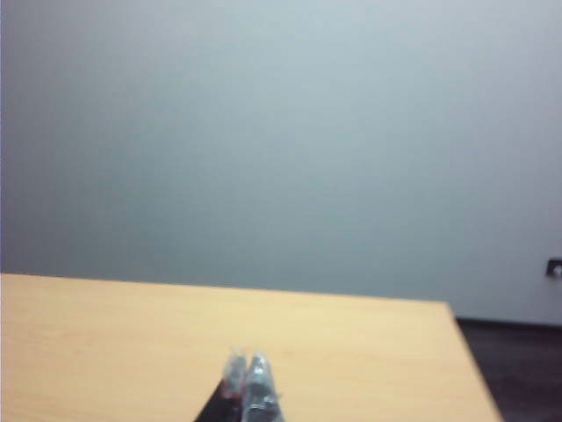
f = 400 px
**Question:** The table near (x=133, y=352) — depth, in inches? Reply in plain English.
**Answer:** The distance from the camera to the table near (x=133, y=352) is 24.7 in.

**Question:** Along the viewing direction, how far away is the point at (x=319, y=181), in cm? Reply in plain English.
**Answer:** The camera sees the point at (x=319, y=181) at a depth of 174.9 cm.

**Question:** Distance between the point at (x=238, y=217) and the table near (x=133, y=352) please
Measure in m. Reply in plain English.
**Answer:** distance from the point at (x=238, y=217) to the table near (x=133, y=352) is roughly 1.248 m

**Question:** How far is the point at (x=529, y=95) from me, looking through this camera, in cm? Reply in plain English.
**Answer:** Measured from the camera, the point at (x=529, y=95) is 156.1 cm away.

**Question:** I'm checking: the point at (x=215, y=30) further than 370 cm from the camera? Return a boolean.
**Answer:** False

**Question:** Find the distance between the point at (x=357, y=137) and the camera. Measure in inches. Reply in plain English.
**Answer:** Relative to the camera, the point at (x=357, y=137) sits at a depth of 65.7 in.

